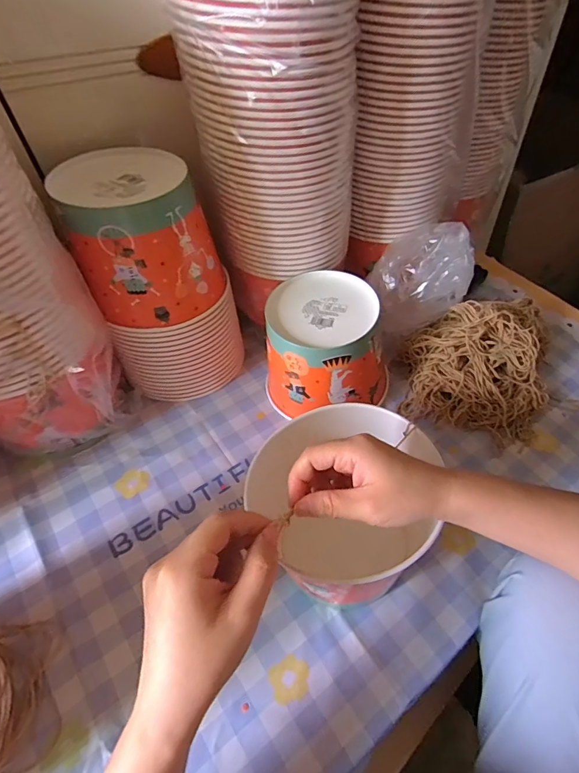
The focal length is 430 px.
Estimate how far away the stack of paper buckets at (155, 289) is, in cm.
51.2
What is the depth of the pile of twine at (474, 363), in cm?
57.9
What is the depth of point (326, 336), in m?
0.473
